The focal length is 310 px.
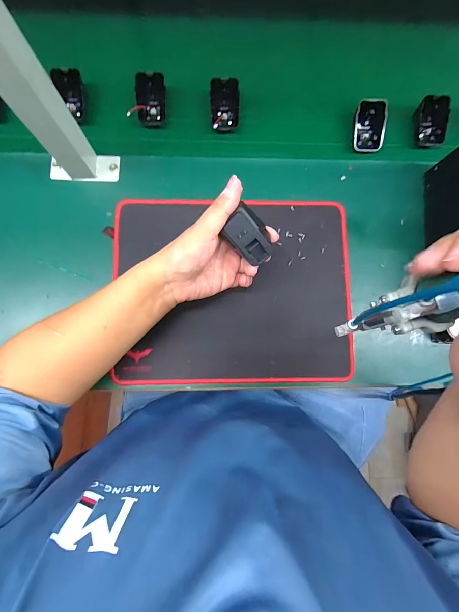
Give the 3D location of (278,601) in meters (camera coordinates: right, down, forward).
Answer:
(0.029, 0.175, 0.187)

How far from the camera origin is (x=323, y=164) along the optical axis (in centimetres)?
48.5

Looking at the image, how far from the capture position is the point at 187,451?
0.312m

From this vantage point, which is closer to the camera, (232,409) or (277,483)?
(277,483)

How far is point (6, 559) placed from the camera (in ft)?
0.619

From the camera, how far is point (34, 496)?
0.235 m

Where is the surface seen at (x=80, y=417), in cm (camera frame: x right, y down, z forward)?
(-39.7, 29.8, 84.1)

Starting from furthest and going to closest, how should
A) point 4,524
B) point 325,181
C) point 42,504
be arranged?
point 325,181, point 42,504, point 4,524

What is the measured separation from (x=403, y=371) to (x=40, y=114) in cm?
55.0

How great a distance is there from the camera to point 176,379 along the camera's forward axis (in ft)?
1.443

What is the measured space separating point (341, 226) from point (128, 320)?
1.105ft

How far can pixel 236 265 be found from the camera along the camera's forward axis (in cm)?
39.2

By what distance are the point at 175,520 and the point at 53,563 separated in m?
0.076

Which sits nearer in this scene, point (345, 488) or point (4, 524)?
point (4, 524)

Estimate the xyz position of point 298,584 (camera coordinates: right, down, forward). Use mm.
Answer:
(43, 173, 195)

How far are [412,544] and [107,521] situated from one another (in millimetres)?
263

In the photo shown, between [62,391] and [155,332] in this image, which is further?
[155,332]

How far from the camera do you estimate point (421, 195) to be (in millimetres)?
481

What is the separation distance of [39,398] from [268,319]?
0.966 feet

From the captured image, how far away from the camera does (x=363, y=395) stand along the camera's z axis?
547 mm

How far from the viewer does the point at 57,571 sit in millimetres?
185

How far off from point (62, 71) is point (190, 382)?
47.8 cm

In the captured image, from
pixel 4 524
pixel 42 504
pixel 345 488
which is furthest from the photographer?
pixel 345 488
